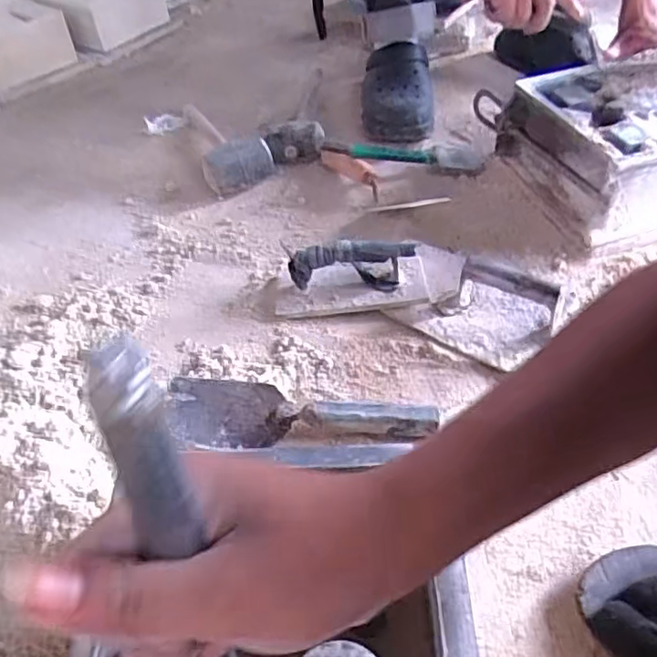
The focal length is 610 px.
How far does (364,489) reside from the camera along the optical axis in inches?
8.64

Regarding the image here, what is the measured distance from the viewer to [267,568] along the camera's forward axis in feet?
0.620

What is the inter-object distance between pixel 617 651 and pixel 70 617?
17.26 inches

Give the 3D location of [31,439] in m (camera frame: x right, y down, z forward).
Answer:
(-0.260, 0.097, 0.533)

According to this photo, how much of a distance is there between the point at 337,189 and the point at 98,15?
87.8cm

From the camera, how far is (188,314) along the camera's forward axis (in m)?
0.736

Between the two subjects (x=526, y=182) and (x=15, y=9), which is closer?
(x=526, y=182)

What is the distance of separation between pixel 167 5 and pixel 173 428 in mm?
1115

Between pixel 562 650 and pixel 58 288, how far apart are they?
2.210 feet

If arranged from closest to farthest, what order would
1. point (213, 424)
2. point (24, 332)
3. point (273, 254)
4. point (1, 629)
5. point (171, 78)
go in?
point (1, 629), point (213, 424), point (24, 332), point (273, 254), point (171, 78)

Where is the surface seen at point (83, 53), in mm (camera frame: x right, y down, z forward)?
(-476, -535, 1186)

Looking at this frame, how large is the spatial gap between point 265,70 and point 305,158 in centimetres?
29.4

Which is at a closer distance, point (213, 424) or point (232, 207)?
point (213, 424)

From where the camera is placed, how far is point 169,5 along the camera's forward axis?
1.341 meters

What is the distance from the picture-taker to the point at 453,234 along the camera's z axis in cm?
81.8

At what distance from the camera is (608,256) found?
770 mm

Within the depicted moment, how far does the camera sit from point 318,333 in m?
0.695

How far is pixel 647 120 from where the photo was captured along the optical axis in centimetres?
75.7

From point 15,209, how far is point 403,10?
2.118 ft

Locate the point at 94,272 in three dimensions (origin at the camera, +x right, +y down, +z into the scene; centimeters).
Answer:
(-30.7, -7.4, 80.0)

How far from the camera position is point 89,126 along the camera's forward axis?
1.060 m

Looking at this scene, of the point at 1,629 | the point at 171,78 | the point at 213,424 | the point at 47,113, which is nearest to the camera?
the point at 1,629

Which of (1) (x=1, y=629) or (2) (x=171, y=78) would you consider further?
(2) (x=171, y=78)
